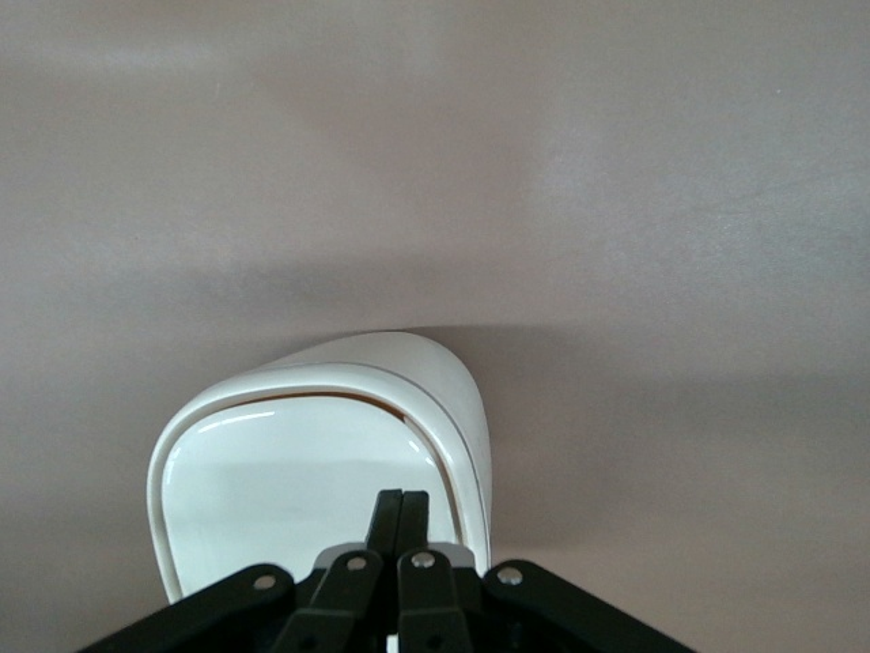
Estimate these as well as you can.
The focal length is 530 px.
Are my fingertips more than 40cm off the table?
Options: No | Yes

No

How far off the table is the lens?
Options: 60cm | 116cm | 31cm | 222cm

31cm

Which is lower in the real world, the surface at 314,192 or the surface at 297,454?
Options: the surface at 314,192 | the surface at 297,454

the surface at 314,192

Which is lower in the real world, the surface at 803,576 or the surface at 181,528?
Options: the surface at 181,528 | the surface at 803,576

the surface at 803,576

